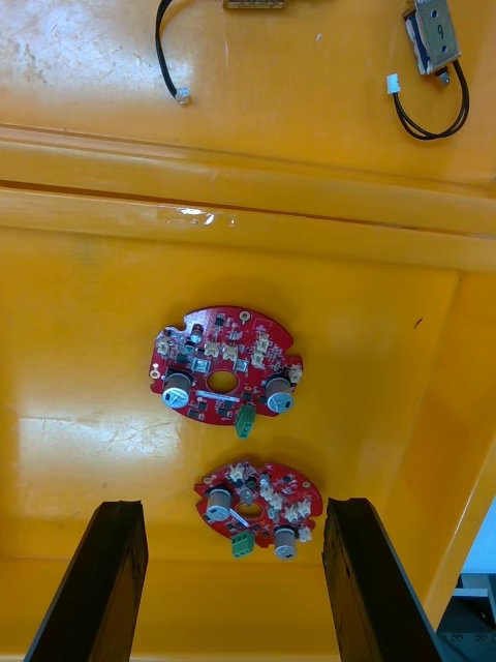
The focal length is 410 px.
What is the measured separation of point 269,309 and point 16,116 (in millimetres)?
168

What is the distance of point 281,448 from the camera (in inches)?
11.33

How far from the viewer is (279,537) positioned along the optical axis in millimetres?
301

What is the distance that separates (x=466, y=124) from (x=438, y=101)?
0.066ft

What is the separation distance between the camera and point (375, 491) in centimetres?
30.7

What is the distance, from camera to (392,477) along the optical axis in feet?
0.993

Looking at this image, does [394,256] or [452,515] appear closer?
[394,256]

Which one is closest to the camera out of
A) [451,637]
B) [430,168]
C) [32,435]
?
[430,168]

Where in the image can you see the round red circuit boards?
(221, 364)

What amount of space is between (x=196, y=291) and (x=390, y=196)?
120mm

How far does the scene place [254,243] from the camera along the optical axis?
0.553ft

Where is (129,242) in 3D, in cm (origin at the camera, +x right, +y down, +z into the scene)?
(-6.1, -4.4, 22.7)

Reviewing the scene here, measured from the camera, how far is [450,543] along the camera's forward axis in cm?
24.3

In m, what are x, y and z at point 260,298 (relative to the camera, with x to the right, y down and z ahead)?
(0.014, -0.013, 0.244)

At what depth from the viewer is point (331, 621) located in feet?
0.971

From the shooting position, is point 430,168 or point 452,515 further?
point 452,515

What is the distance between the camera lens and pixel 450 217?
6.61 inches

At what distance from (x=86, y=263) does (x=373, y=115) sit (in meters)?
0.175
